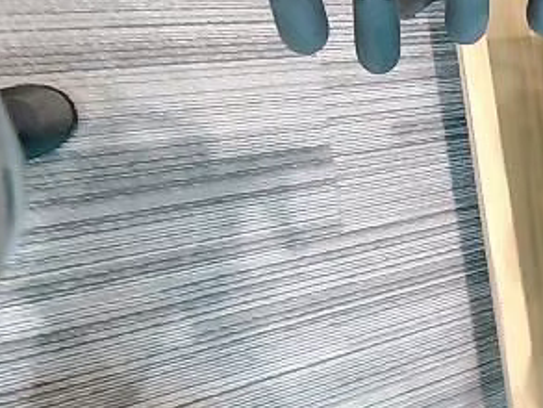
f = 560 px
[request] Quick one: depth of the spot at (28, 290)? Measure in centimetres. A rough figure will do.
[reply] Close to 56 centimetres.
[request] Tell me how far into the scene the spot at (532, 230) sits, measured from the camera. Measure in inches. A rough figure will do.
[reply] It's about 21 inches away.
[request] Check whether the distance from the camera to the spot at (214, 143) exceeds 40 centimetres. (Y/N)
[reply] Y
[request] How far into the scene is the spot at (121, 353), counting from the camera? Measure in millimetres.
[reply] 577 millimetres, roughly.
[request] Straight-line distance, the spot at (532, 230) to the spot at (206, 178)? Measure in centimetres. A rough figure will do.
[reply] ~33 centimetres
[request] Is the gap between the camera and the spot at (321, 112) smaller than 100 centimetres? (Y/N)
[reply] Y
